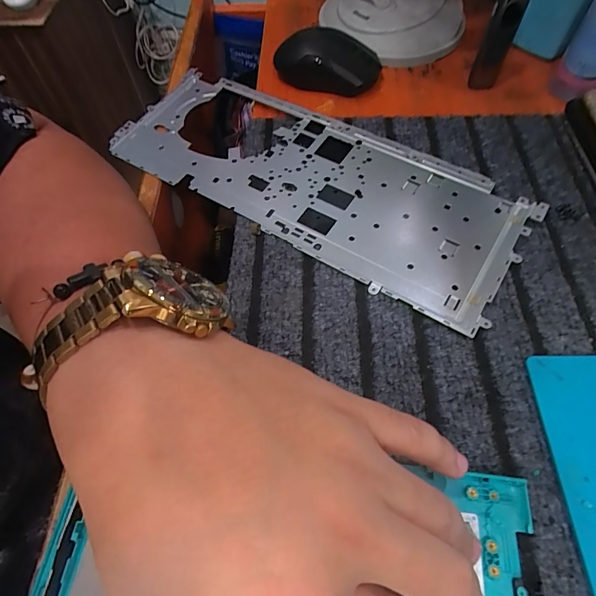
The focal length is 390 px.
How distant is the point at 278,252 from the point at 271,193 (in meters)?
0.058

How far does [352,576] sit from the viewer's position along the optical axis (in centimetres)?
12.1

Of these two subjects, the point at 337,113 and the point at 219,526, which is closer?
the point at 219,526

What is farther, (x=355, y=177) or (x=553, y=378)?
(x=355, y=177)

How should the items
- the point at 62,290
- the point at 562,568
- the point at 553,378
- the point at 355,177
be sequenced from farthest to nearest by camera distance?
the point at 355,177, the point at 553,378, the point at 562,568, the point at 62,290

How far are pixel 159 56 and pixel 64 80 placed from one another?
47.1 centimetres

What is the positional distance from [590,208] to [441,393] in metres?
0.195

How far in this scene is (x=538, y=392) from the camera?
223 millimetres

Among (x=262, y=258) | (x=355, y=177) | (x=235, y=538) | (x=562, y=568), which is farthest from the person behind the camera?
(x=355, y=177)

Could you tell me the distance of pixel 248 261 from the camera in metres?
0.277

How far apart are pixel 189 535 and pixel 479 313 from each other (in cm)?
20.5

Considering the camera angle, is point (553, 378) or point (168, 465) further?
point (553, 378)

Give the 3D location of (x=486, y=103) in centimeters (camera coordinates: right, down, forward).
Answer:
(18.0, -18.7, 37.2)

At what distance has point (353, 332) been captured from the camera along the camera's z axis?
0.247 metres

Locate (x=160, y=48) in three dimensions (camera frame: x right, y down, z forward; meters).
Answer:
(-0.452, -0.819, 1.272)

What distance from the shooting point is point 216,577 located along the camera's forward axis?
110mm

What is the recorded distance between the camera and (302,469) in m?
0.123

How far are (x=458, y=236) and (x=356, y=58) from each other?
201 mm

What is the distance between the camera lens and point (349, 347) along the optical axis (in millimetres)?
242

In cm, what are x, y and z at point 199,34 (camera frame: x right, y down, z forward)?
(-11.9, -31.9, 46.9)

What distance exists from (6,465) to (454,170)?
0.353 meters

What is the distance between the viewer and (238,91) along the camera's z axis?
38.4 centimetres

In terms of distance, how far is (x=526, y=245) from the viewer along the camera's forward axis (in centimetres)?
27.3
